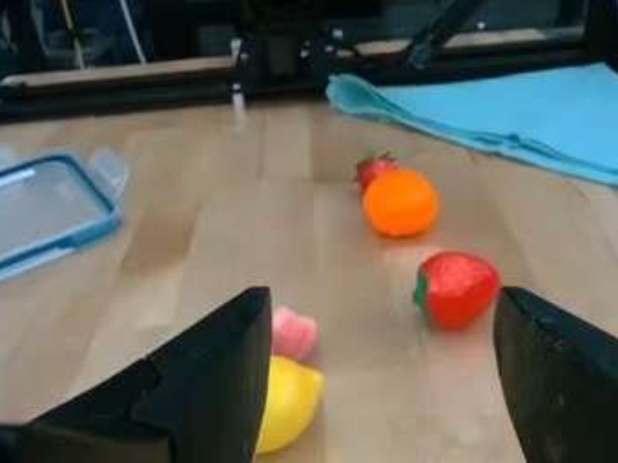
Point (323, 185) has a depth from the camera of 19.7 inches.
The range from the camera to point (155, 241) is 17.9 inches.
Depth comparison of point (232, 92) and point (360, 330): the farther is point (232, 92).
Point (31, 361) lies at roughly 14.1 inches from the camera.
